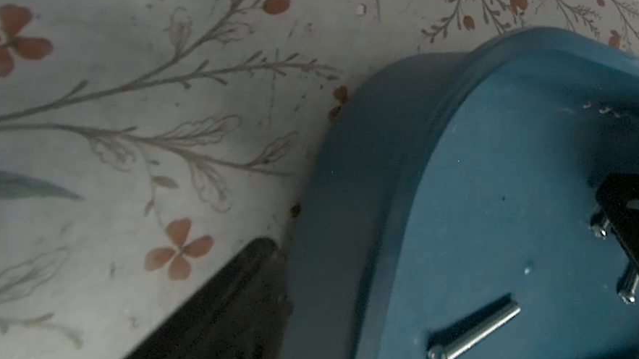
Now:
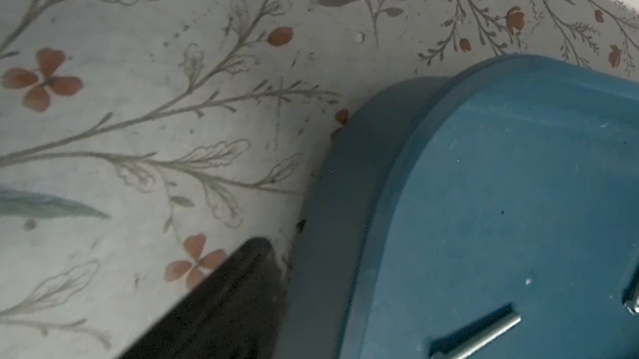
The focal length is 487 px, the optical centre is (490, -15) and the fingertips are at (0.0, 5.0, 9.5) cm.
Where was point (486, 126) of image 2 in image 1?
[490, 108]
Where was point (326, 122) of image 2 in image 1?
[323, 99]
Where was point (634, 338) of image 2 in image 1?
[626, 328]
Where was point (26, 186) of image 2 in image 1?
out of view
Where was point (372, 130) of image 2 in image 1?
[380, 108]
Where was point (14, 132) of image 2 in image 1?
out of view
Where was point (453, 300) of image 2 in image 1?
[452, 290]
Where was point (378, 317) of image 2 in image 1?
[392, 309]
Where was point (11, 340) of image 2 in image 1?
out of view
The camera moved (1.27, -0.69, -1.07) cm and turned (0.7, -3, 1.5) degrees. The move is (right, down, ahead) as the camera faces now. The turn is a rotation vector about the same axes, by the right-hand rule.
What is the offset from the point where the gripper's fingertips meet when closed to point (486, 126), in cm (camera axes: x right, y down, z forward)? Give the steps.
Same point in image 1: (490, 108)
Lens distortion: small
With the camera's turn undone = (490, 108) rotated by (-0.7, 3, -1.5) degrees = (519, 114)
Parallax in x = 519 - 486 = 33 px
Pixels from centre = 519 - 490 = 29 px
Depth = (focal length × move right - pixels from centre × move ahead) / parallax = (487 × 1.27 - 29 × (-1.07)) / 33 = (618.49 - (-31.03)) / 33 = 649.52 / 33 = 19.7 cm
Right of the camera ≈ -0.2 cm
Down from the camera ≈ 5.3 cm
Offset = (right, down, depth) - fingertips = (-0.2, 5.3, 19.7) - (0.0, 5.0, 9.5) = (-0.2, 0.3, 10.2) cm
If I closed now, would that point be between the fingertips? no
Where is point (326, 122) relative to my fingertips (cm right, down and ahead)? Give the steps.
Same point in image 1: (323, 99)
Lens distortion: small
With the camera's turn undone = (323, 99) rotated by (-0.7, 3, -1.5) degrees = (354, 107)
Parallax in x = 354 - 326 = 28 px
Pixels from centre = 354 - 490 = -136 px
Depth = (focal length × move right - pixels from centre × move ahead) / parallax = (487 × 1.27 - (-136) × (-1.07)) / 28 = (618.49 - 145.52) / 28 = 472.97 / 28 = 16.9 cm
Right of the camera ≈ -5.7 cm
Down from the camera ≈ 4.5 cm
Offset = (right, down, depth) - fingertips = (-5.7, 4.5, 16.9) - (0.0, 5.0, 9.5) = (-5.7, -0.5, 7.4) cm
If I closed now, would that point be between the fingertips? no
